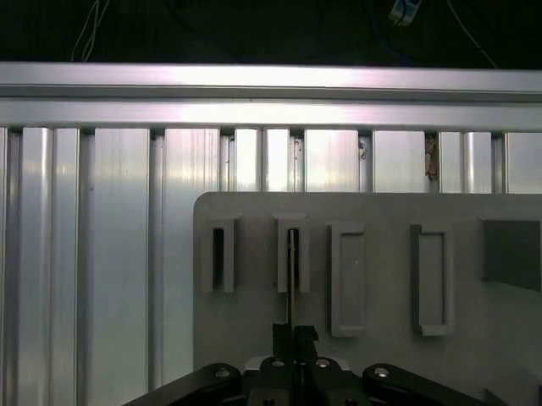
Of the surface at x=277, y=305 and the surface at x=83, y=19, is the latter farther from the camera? Yes.
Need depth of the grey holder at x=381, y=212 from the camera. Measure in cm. 18.4 centimetres.
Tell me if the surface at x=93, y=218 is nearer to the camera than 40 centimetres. Yes.
